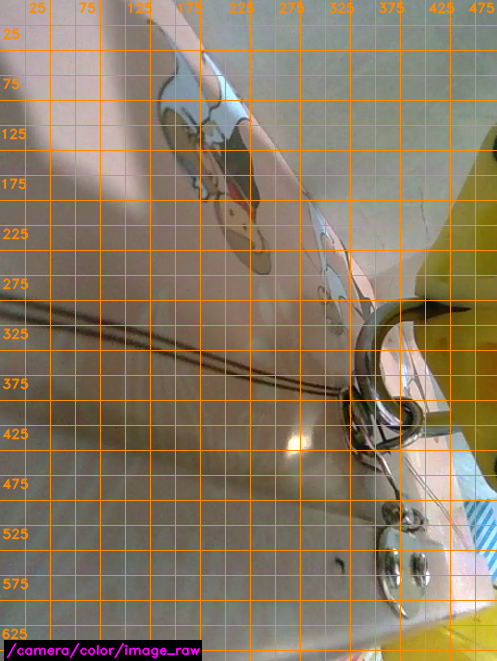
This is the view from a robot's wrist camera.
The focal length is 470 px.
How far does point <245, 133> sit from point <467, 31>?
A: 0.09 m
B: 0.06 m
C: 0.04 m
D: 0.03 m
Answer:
C
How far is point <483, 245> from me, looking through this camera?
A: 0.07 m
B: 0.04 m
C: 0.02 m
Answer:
A
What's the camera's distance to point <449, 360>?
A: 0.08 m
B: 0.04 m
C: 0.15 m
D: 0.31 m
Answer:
A
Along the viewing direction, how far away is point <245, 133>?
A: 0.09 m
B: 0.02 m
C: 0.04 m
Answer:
A
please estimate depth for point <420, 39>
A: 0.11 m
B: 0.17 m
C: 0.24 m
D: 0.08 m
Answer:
D
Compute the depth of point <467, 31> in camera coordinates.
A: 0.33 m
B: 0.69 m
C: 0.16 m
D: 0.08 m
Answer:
D
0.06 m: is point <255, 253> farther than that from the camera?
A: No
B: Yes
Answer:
B
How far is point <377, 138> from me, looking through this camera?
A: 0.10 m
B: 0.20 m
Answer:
A
